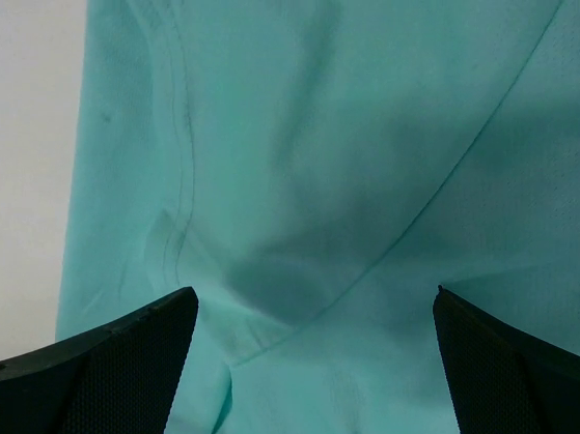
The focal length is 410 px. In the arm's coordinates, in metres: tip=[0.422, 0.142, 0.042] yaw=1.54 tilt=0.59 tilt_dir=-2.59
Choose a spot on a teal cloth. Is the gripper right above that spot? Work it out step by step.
Teal cloth: at (307, 161)
Going straight down, the gripper lands at: (326, 282)
Gap right in the picture ≈ -0.008 m
Gap up in the picture ≈ 0.047 m
Picture right, in the arm's axes = (cos(yaw), sin(yaw)) = (cos(1.54), sin(1.54)) = (0.031, 1.000)
Picture up, in the arm's axes = (-sin(yaw), cos(yaw)) = (-1.000, 0.031)
Move = gap right * picture right + gap up * picture up = -0.008 * (0.031, 1.000) + 0.047 * (-1.000, 0.031) = (-0.047, -0.007) m
Target = tip + move = (0.422, 0.142) + (-0.047, -0.007) = (0.375, 0.135) m
Length of the move = sqrt((-0.047)^2 + (-0.007)^2) = 0.048 m
Lined up (within 0.02 m)? 0.048 >= 0.02, so no
